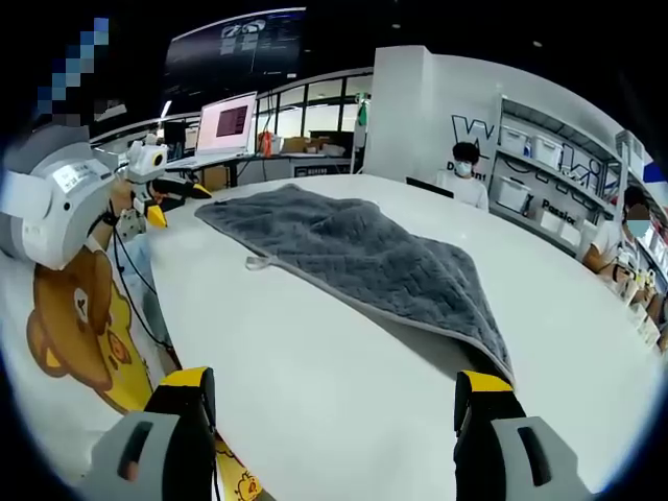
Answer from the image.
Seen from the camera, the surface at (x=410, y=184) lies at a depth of 46.6 in.
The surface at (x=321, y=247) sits 13.1 in from the camera.
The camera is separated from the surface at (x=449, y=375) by 6.5 in.
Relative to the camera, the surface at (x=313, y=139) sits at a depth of 115.2 in.
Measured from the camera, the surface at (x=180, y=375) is 3.1 in away.
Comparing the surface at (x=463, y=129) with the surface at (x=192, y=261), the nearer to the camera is the surface at (x=192, y=261).
